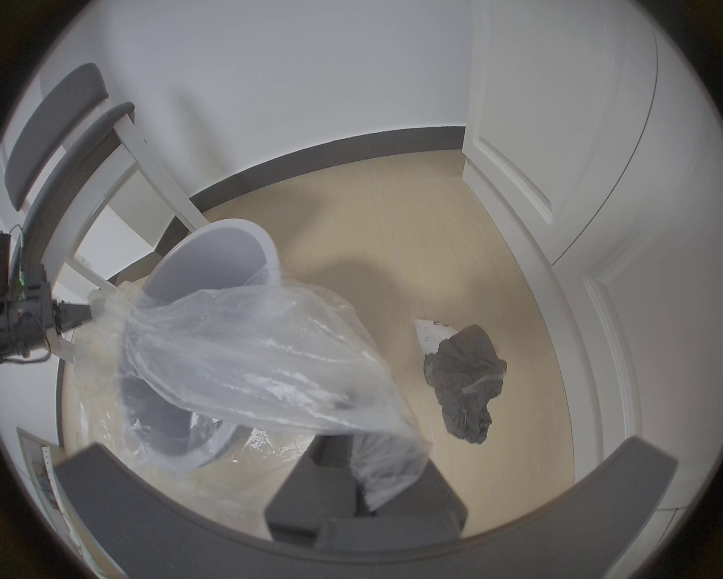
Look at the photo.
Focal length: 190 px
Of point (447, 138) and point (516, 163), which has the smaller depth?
point (516, 163)
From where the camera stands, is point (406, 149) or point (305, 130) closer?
point (305, 130)
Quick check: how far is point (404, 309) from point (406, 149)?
roughly 0.607 m
